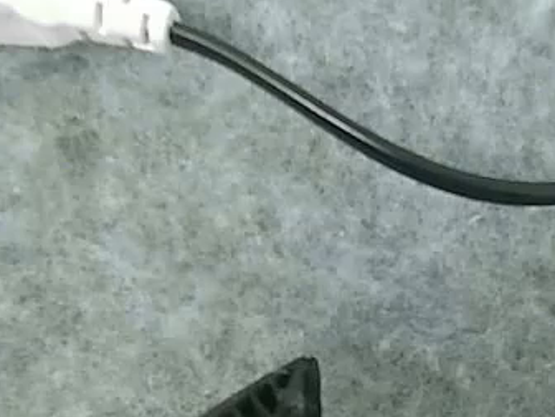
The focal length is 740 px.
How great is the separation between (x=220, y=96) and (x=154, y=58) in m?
0.013

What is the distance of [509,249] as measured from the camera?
0.131 m

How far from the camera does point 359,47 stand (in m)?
0.140

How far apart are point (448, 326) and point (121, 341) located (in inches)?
2.23

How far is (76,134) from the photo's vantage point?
0.138 m

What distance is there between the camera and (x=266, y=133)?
0.137 metres

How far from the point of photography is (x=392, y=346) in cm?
12.9

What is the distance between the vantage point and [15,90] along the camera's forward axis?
0.139 metres

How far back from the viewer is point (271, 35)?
0.461 ft

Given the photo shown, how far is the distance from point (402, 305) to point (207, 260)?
3.5cm

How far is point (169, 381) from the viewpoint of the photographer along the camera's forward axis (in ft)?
0.421

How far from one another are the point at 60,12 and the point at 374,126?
2.14 inches

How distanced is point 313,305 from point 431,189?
3.0cm

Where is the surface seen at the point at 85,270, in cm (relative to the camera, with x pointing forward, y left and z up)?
(13.3, 3.2, -1.1)

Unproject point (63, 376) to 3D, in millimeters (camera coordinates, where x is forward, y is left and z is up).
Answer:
(129, 35, -28)

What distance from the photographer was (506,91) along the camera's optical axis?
0.137 m

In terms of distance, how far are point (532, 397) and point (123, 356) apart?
0.235 ft

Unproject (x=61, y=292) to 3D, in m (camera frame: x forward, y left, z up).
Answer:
(0.132, 0.036, -0.014)
